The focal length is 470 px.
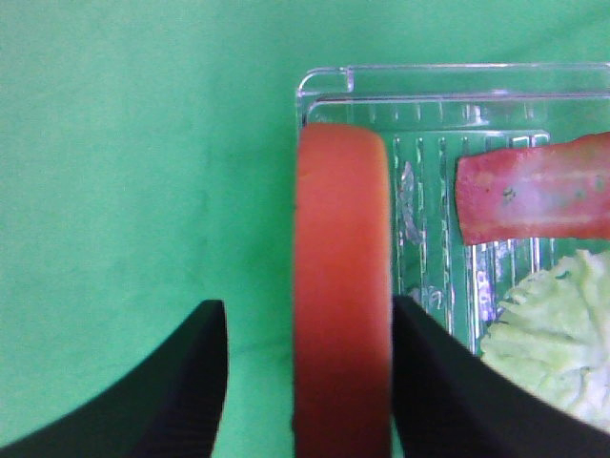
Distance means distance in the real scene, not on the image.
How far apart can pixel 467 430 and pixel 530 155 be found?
0.188m

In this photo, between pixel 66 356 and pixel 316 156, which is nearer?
pixel 316 156

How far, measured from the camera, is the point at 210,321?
0.335ft

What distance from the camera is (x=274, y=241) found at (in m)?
0.221

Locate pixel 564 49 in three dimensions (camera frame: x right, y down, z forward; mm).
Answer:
(128, -78, 233)

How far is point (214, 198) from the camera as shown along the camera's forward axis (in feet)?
0.720

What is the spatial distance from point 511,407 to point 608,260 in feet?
0.525

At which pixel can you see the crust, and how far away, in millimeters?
[342,239], 94 millimeters

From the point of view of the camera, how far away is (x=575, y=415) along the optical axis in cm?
20.7

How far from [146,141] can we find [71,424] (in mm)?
166

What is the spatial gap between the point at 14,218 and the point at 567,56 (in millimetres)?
271

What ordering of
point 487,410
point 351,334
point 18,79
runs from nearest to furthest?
1. point 487,410
2. point 351,334
3. point 18,79

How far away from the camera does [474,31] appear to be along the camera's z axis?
229mm

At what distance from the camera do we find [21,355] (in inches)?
8.37

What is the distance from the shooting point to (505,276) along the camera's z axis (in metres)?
0.229

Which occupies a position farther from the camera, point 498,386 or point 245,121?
point 245,121

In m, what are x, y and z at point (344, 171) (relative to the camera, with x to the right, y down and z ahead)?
(0.009, -0.008, 0.097)

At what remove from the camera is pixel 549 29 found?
0.761 ft
